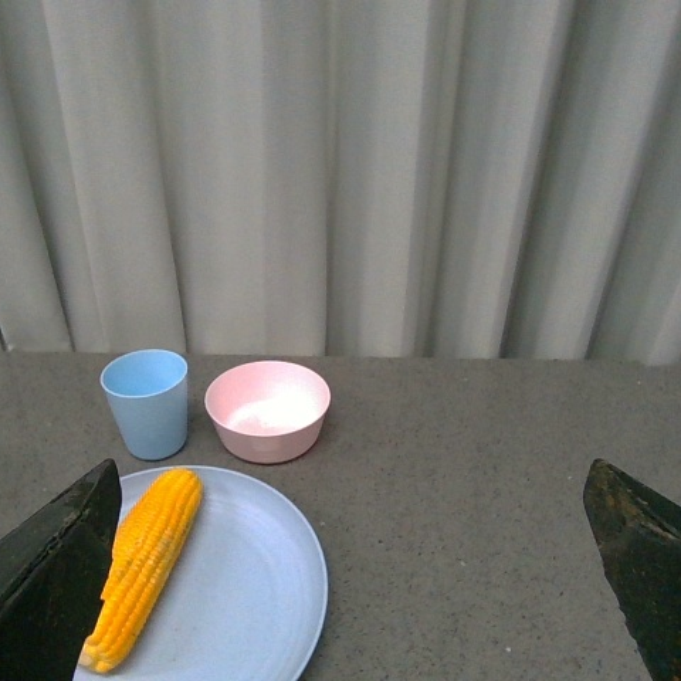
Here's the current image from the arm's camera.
Measured sideways from the fingers, the position of the corn at column 144, row 565 is 0.11 meters to the left.
Along where the gripper points, the separation between its tips and the corn at column 144, row 565 is 0.18 meters.
For the fingers to point right at the corn at column 144, row 565, the wrist-cam view says move down.
